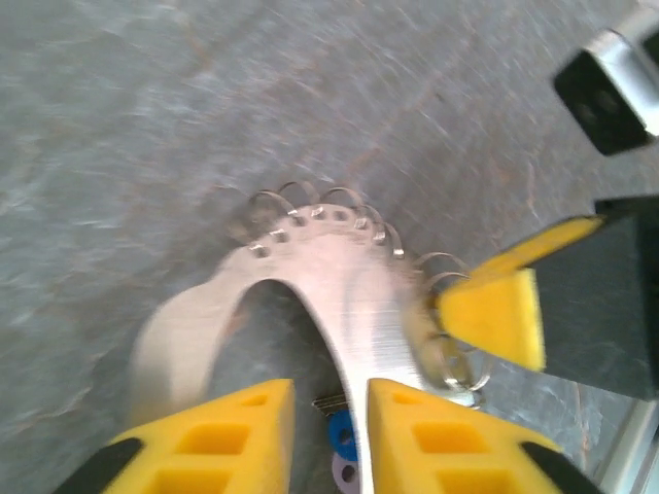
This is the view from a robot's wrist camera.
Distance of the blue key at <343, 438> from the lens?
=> Maybe 161 mm.
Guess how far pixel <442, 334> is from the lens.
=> 162 mm, roughly.
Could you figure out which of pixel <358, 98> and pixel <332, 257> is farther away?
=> My answer is pixel <358, 98>.
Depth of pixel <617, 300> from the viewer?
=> Estimated at 126 mm.
